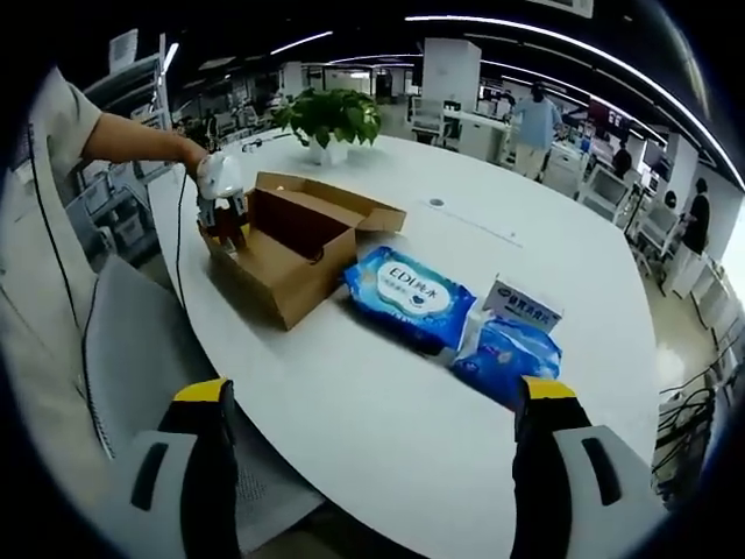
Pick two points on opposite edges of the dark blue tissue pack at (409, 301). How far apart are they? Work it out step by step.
True span ≈ 17.5 cm
Edges: (349, 268), (463, 330)
Span in the image = √((463 - 349)² + (330 - 268)²) = 130 px
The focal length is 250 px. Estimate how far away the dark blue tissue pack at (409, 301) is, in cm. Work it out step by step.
Distance from the camera = focal length × true span / span in the image = 250 × 17.5 / 130 = 33.7 cm
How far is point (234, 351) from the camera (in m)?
0.29
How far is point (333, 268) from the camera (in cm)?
35.1
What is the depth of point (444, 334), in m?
0.28
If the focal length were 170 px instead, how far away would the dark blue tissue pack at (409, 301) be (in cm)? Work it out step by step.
Distance from the camera = focal length × true span / span in the image = 170 × 17.5 / 130 = 22.9 cm
